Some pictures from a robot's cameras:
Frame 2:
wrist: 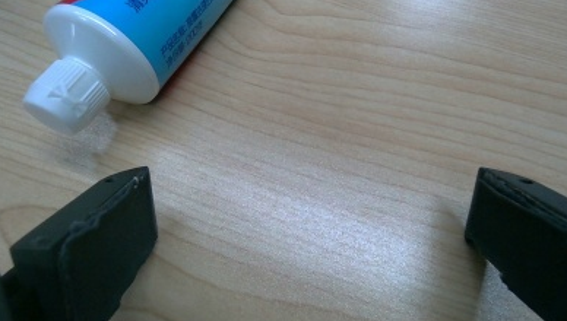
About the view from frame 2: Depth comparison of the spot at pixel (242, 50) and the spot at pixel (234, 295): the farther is the spot at pixel (242, 50).
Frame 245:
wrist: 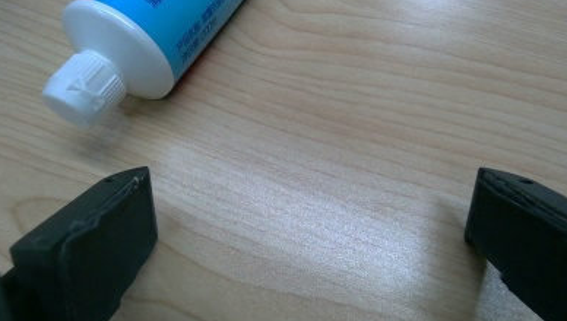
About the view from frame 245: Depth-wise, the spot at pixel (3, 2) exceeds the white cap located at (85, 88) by 56 mm.
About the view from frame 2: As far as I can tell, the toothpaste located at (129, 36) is 92 mm from the camera.
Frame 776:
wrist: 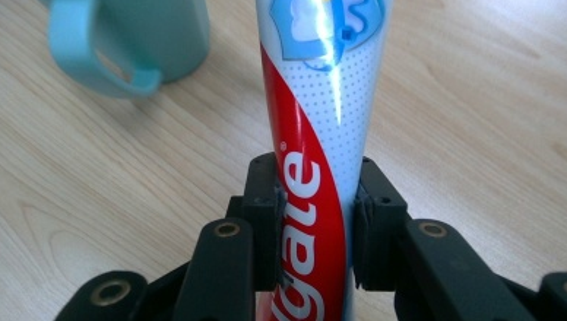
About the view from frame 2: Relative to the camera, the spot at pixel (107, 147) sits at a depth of 113 mm.
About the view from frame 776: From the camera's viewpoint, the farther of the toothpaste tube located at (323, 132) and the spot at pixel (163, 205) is the spot at pixel (163, 205).
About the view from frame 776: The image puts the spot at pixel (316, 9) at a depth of 68 mm.
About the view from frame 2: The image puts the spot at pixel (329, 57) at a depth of 131 mm.
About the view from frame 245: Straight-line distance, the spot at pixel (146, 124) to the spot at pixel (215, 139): 27 mm.
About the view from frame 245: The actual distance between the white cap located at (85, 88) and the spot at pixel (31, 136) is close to 45 mm.
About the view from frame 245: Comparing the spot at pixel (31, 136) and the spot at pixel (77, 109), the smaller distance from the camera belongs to the spot at pixel (77, 109).
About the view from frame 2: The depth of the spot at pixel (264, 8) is 144 mm.
